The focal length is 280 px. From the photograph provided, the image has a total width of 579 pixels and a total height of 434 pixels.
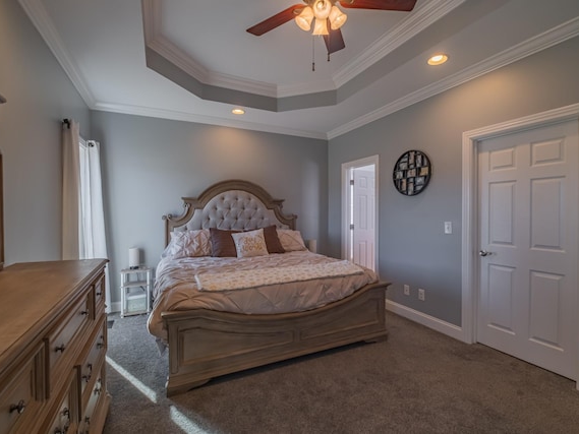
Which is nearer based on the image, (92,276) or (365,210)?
(92,276)

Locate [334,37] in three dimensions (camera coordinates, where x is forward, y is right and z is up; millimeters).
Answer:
(2079, 339, 1352)

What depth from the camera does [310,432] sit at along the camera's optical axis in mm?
1615

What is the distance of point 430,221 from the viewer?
2999mm

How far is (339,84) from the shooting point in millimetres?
3331

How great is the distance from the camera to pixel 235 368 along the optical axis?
2.13 metres

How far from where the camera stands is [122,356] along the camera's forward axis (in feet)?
8.22

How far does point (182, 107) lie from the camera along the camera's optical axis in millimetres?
3589

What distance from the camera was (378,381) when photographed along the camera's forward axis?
206 cm

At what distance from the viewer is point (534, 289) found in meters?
2.23

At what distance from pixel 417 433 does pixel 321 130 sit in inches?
158

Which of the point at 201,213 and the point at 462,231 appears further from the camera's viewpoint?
the point at 201,213

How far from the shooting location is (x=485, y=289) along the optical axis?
2.58m

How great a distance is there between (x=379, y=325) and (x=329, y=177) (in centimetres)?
274

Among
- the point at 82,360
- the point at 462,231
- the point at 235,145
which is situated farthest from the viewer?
the point at 235,145

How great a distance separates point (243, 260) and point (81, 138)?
2.17m

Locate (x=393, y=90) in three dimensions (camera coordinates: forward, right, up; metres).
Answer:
(3.00, 1.14, 1.38)

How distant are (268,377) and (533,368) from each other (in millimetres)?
2148

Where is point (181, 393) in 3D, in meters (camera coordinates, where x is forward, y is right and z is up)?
(1.97, -0.74, -1.23)

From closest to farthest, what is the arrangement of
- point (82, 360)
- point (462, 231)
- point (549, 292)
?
1. point (82, 360)
2. point (549, 292)
3. point (462, 231)

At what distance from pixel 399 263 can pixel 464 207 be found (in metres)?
1.06

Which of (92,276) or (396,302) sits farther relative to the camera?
(396,302)

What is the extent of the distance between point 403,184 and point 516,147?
1.14 metres
